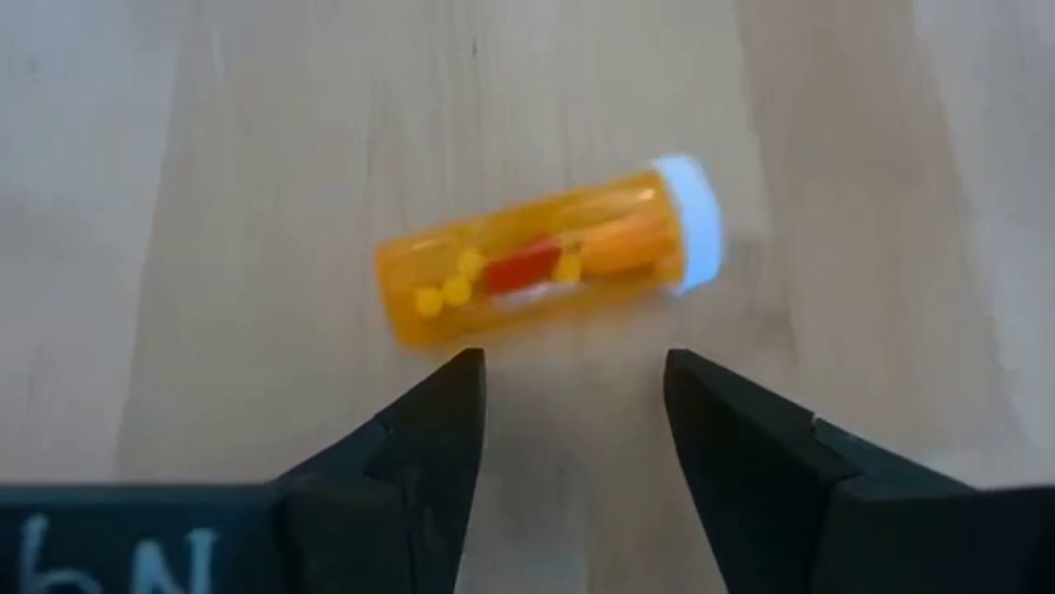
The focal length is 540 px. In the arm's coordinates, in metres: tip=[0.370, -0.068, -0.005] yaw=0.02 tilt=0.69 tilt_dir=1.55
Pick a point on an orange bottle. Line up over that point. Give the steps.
Orange bottle: at (544, 256)
Spot straight below the gripper: (576, 385)
Offset right in the picture ≈ -0.008 m
Offset up in the picture ≈ 0.022 m
Picture right, in the arm's axes = (cos(yaw), sin(yaw)) = (cos(0.02), sin(0.02)) = (1.000, 0.020)
Picture up, in the arm's axes = (-sin(yaw), cos(yaw)) = (-0.020, 1.000)
Move = offset right × picture right + offset up × picture up = -0.008 × (1.000, 0.020) + 0.022 × (-0.020, 1.000) = (-0.008, 0.022) m
Target = tip + move = (0.370, -0.068) + (-0.008, 0.022) = (0.362, -0.046) m
Length of the move = √((-0.008)² + 0.022²) = 0.023 m
Lined up before moving (within 0.02 m)? 0.023 ≥ 0.02, so no
